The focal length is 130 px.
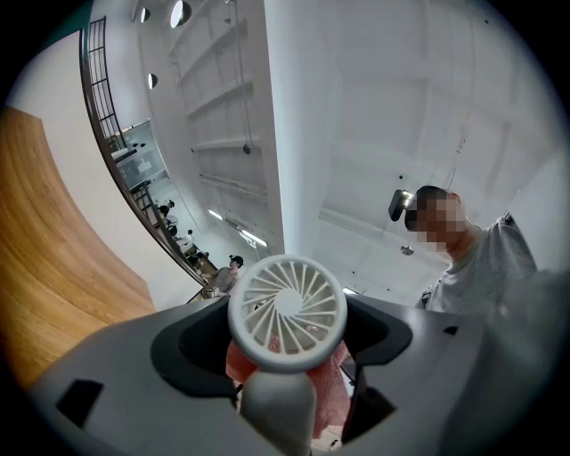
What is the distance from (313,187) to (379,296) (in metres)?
3.631

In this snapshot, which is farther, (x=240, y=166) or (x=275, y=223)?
(x=240, y=166)

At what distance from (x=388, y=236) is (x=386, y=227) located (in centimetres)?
19.0

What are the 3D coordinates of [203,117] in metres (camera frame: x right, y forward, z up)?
(-2.592, 3.176, 3.709)

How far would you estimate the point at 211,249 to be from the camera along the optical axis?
544.3cm

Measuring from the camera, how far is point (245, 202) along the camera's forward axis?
180.92 inches

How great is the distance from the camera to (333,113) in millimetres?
1698

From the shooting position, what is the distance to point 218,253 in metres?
5.340

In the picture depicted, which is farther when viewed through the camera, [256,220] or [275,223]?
[256,220]

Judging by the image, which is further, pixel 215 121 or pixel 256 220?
pixel 256 220

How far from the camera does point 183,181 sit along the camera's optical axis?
458.6 cm

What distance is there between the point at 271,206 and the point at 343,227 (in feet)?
6.149

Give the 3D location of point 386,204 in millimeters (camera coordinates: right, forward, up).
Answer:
(1908, 2126, 513)

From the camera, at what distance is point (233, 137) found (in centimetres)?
312.5

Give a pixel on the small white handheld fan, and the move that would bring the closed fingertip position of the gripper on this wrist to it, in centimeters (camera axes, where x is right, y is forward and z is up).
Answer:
(287, 312), offset (-0.6, -2.6, -0.1)

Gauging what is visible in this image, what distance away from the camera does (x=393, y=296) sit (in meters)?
2.917

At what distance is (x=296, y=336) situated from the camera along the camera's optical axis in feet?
0.247

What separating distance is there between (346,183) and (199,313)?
2.829 metres
